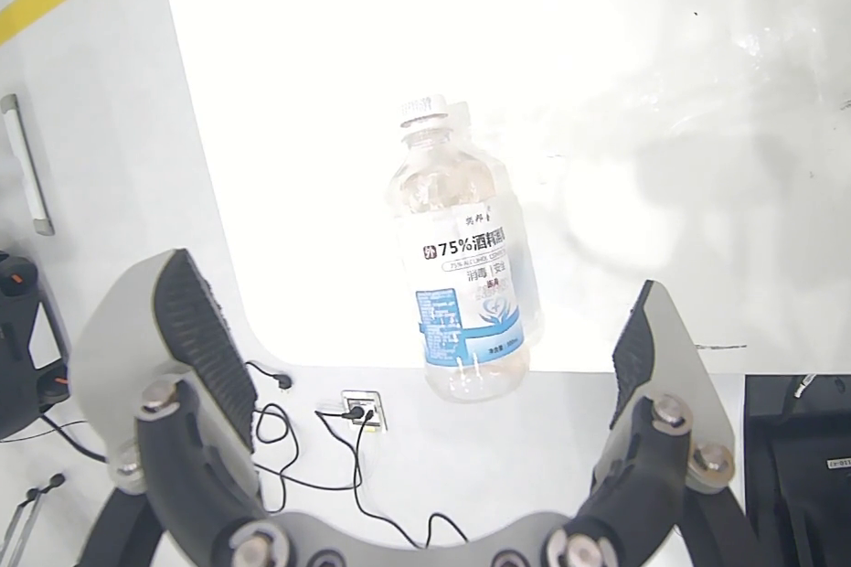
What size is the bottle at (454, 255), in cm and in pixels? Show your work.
True size ≈ 17.7 cm
Opposite edges: (421, 98), (486, 399)
Size in the image = sqrt((486 - 421)^2 + (399 - 98)^2) = 308 px
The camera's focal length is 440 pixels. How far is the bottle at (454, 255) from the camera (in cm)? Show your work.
Depth = focal length * true size / size in the image = 440 * 17.7 / 308 = 25.3 cm
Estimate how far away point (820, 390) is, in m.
0.572
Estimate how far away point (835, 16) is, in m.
0.199
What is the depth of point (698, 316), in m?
0.257
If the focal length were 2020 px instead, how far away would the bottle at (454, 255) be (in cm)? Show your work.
Depth = focal length * true size / size in the image = 2020 * 17.7 / 308 = 116.1 cm
